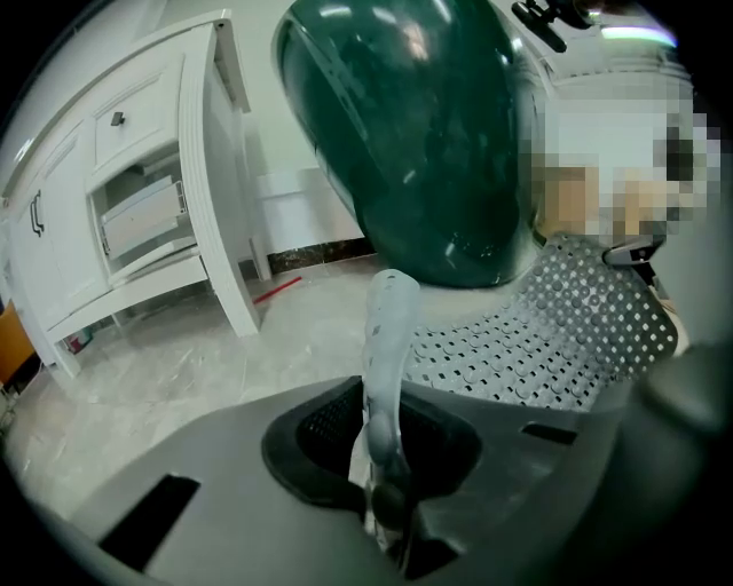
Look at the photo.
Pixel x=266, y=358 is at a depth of 26.8 centimetres.
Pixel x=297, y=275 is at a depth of 64.1 centimetres.
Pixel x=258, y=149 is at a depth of 65.6 centimetres.
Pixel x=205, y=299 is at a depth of 55.0 centimetres.
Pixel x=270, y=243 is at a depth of 63.6 centimetres.
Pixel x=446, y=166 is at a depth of 24.8 centimetres.
